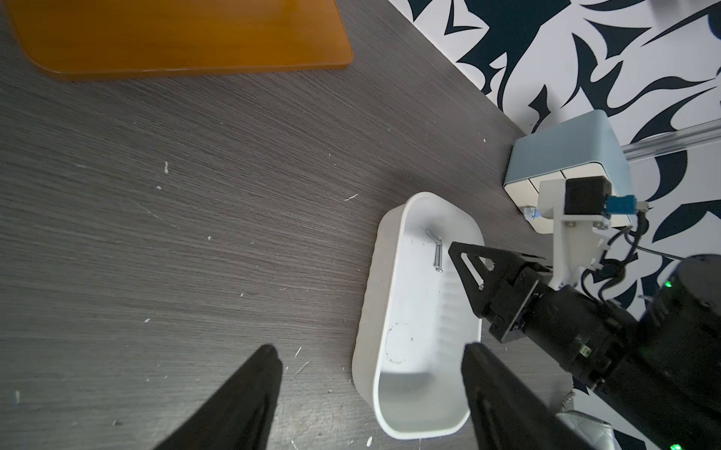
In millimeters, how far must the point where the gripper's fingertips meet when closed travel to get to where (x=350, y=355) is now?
222

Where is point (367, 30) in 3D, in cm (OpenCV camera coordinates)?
(0.6, -26.7, 38.1)

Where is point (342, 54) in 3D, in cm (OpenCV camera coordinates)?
(-2.8, -20.4, 33.4)

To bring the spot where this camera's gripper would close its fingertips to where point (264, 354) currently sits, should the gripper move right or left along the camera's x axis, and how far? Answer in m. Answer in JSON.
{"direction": "left", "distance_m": 0.036}

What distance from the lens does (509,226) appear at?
1.754 feet

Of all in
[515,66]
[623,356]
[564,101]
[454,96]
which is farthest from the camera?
[564,101]

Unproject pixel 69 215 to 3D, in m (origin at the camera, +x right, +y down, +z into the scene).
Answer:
(-0.215, -0.002, 0.184)

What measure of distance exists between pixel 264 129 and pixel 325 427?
304 millimetres

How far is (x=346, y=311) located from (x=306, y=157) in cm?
17.7

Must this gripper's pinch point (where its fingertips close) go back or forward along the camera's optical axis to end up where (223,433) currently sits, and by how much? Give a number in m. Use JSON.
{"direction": "back", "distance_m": 0.029}

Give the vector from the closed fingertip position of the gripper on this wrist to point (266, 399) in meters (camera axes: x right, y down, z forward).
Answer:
(-0.032, 0.005, -0.014)

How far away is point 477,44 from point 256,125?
458 mm

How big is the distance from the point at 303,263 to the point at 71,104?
22.1cm

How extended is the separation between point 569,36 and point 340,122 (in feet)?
1.539

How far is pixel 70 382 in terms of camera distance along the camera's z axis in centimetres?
17.3

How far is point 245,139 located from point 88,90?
11.6 centimetres

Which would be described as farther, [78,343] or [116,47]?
[116,47]

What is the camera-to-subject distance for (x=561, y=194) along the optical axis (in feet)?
0.668

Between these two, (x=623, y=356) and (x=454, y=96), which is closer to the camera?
(x=623, y=356)

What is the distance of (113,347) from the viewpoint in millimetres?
187

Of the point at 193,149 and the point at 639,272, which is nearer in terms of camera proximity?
the point at 193,149

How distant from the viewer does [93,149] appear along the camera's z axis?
0.196 meters

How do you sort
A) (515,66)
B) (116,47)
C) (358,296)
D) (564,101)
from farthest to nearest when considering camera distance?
(564,101), (515,66), (358,296), (116,47)

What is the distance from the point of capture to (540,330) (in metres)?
0.199

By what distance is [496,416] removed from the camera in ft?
0.215

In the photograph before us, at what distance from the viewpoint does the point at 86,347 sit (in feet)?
0.590

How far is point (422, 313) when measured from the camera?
14.23 inches
